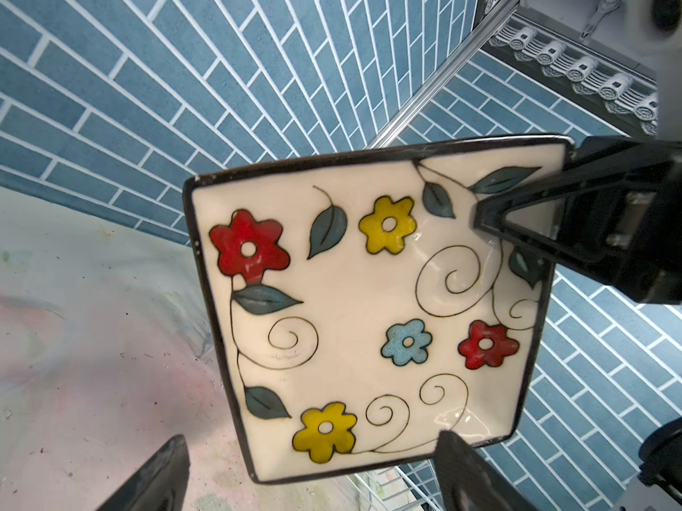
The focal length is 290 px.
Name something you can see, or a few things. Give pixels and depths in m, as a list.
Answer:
- floral plate (355, 309): 0.168 m

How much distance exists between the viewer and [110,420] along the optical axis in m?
0.23

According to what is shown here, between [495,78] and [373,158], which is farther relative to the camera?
[495,78]

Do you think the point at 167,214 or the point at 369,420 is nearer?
the point at 369,420

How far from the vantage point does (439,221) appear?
6.38 inches

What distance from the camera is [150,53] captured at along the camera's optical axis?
36.7 centimetres

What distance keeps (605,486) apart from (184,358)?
84.4 centimetres

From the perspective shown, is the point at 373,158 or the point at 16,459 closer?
the point at 373,158

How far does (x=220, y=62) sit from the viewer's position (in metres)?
0.44

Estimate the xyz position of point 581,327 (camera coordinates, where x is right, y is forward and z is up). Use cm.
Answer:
(51.9, 67.4, -14.9)

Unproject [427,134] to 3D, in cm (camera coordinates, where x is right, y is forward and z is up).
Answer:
(23.4, 85.8, 30.9)

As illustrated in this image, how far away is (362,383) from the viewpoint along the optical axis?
181 millimetres

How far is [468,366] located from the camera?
0.645 feet

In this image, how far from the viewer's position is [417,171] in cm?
15.0

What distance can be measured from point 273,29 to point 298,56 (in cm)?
6.6

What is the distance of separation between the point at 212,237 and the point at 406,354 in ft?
0.44

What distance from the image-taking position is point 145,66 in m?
0.37

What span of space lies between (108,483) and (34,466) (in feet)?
0.17
